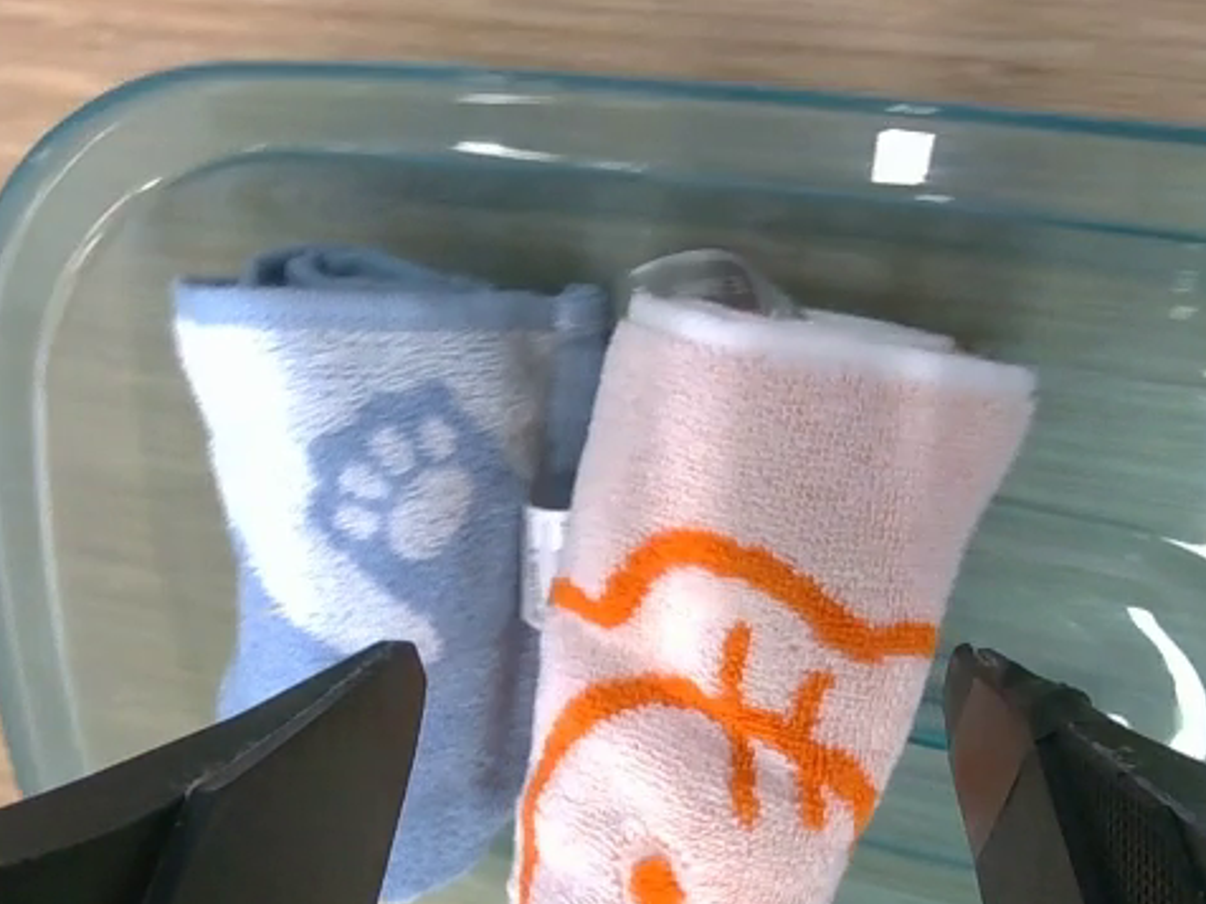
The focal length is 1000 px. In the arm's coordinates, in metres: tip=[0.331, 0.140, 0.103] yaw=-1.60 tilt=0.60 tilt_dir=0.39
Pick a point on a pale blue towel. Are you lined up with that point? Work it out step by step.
Pale blue towel: at (376, 548)
Spot straight below the gripper: (715, 607)
Error right in the picture ≈ -0.069 m
Error up in the picture ≈ 0.001 m
Picture right, in the arm's axes = (cos(yaw), sin(yaw)) = (cos(-1.60), sin(-1.60)) = (-0.029, -1.000)
Picture up, in the arm's axes = (-sin(yaw), cos(yaw)) = (1.000, -0.029)
Move = error right × picture right + error up × picture up = -0.069 × (-0.029, -1.000) + 0.001 × (1.000, -0.029) = (0.003, 0.069) m
New position = tip + move = (0.331, 0.140) + (0.003, 0.069) = (0.334, 0.209) m
Length of the move = √(0.003² + 0.069²) = 0.069 m
Lined up (within 0.02 m)? 0.069 ≥ 0.02, so no
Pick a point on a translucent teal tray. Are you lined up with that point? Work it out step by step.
Translucent teal tray: at (642, 97)
Spot straight below the gripper: (715, 607)
Error right in the picture ≈ -0.034 m
Error up in the picture ≈ 0.086 m
Picture right, in the arm's axes = (cos(yaw), sin(yaw)) = (cos(-1.60), sin(-1.60)) = (-0.029, -1.000)
Picture up, in the arm's axes = (-sin(yaw), cos(yaw)) = (1.000, -0.029)
Move = error right × picture right + error up × picture up = -0.034 × (-0.029, -1.000) + 0.086 × (1.000, -0.029) = (0.087, 0.032) m
New position = tip + move = (0.331, 0.140) + (0.087, 0.032) = (0.418, 0.172) m
Length of the move = √(0.087² + 0.032²) = 0.093 m
Lined up (within 0.02 m)? 0.093 ≥ 0.02, so no
